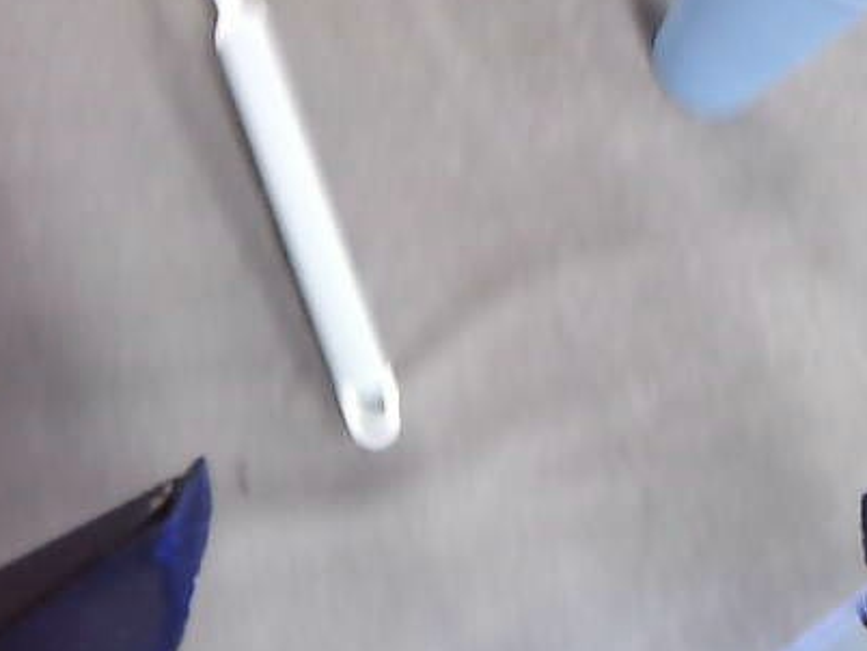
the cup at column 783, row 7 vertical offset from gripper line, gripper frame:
1.7 inches up
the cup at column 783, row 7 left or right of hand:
right
